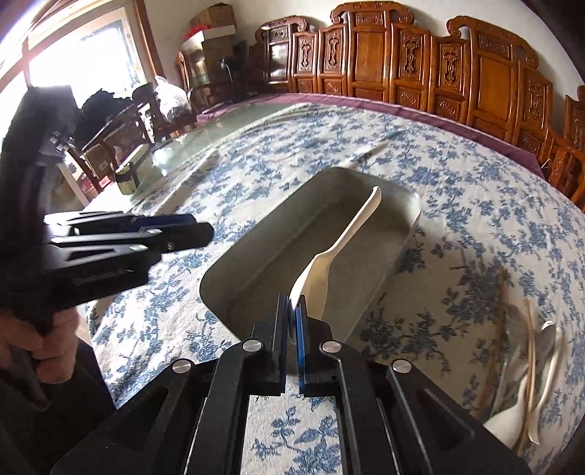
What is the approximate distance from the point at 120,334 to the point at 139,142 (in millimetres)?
1477

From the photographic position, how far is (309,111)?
57.3cm

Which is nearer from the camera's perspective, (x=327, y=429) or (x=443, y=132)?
(x=327, y=429)

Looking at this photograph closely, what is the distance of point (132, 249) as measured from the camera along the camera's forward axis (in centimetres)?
8.4

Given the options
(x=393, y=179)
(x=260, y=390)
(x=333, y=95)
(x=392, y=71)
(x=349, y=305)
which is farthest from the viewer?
(x=333, y=95)

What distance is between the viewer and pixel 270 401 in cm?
15.1

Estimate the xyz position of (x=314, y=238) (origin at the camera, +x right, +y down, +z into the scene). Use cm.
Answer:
(2.7, -1.0, 25.5)

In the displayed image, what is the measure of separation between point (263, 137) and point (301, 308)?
0.485 metres

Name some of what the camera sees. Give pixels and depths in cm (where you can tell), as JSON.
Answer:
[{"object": "tray", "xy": [256, 263], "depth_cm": 22.4}, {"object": "white plastic spoon", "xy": [329, 256]}]

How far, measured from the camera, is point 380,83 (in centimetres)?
93.4

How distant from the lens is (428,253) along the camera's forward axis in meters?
0.218

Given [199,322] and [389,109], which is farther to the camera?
[389,109]

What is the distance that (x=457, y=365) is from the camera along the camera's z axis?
0.446 feet

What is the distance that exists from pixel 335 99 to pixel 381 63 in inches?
14.41

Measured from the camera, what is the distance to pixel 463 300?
172mm

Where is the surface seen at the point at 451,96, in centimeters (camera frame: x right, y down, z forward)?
(79.4, -74.4, 71.1)

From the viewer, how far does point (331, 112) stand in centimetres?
54.6

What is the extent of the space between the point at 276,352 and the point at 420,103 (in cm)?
129.5
